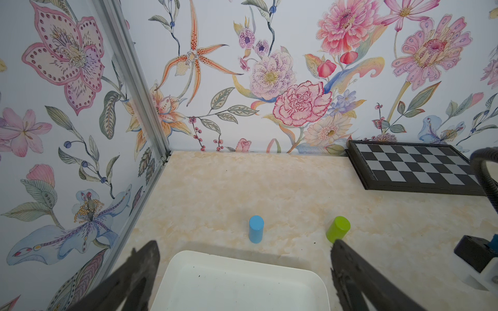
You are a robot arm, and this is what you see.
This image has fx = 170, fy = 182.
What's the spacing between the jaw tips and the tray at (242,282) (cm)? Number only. 28.5
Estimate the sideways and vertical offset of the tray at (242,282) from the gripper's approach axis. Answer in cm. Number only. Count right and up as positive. [-0.7, -25.8]
